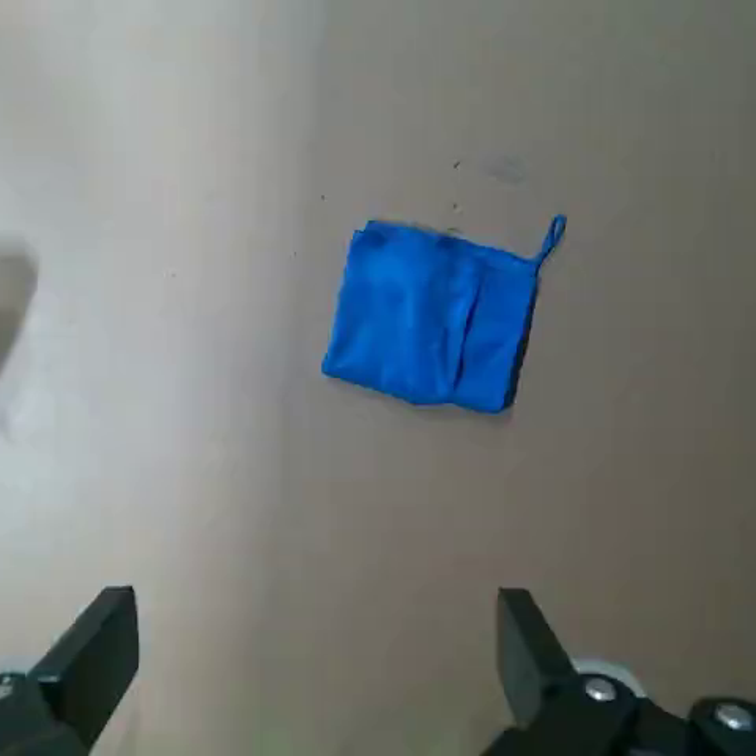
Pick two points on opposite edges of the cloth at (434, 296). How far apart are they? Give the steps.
True span ≈ 17.0 cm
Edges: (344, 276), (530, 319)
Span in pixels = √((530 − 344)² + (319 − 276)²) = 191 px
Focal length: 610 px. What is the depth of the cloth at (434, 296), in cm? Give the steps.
Depth = focal length × true span ÷ span in pixels = 610 × 17.0 ÷ 191 = 54.3 cm
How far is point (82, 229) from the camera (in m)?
0.560
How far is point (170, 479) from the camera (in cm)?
58.7
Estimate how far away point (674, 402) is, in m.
0.555
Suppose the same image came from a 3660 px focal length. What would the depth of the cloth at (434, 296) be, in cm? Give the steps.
Depth = focal length × true span ÷ span in pixels = 3660 × 17.0 ÷ 191 = 325.8 cm
